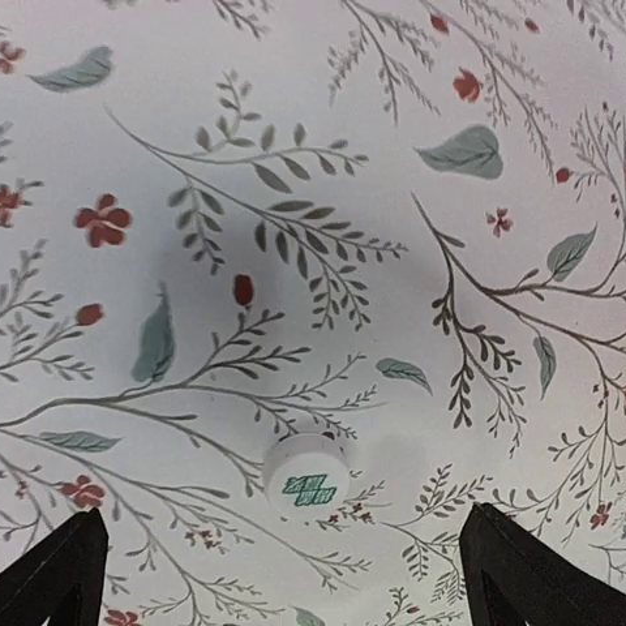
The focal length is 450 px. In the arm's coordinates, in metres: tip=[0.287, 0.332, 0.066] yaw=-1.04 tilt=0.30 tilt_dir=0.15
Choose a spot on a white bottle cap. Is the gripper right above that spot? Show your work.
White bottle cap: at (305, 468)
Where the gripper would land: (262, 439)
Gap right in the picture ≈ 0.013 m
Gap up in the picture ≈ -0.005 m
Picture right, in the arm's axes = (cos(yaw), sin(yaw)) = (cos(-1.04), sin(-1.04)) = (0.506, -0.862)
Picture up, in the arm's axes = (-sin(yaw), cos(yaw)) = (0.862, 0.506)
Move = gap right * picture right + gap up * picture up = 0.013 * (0.506, -0.862) + (-0.005) * (0.862, 0.506) = (0.002, -0.014) m
New position = tip + move = (0.287, 0.332) + (0.002, -0.014) = (0.289, 0.318) m
Length of the move = sqrt(0.002^2 + (-0.014)^2) = 0.014 m
Lined up (within 0.02 m)? 0.014 < 0.02, so yes
